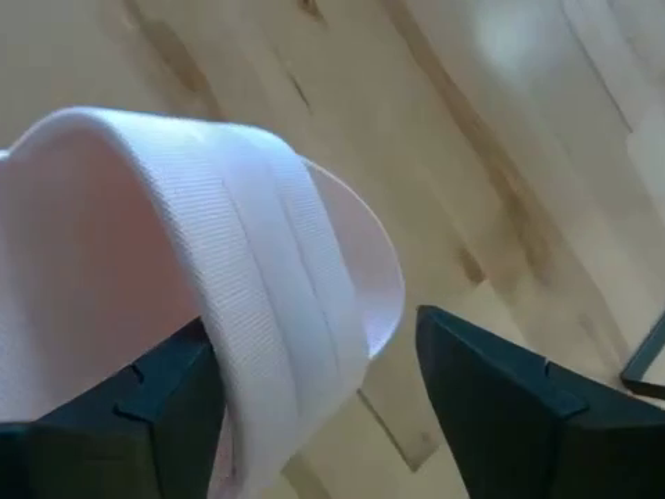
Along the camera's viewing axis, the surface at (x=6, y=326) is 4.8in out.
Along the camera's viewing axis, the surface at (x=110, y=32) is 6.6in out.
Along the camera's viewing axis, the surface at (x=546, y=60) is 10.3in out.
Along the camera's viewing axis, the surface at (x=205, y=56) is 7.2in out.
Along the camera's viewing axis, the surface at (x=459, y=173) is 9.0in out.
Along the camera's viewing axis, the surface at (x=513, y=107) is 9.8in out.
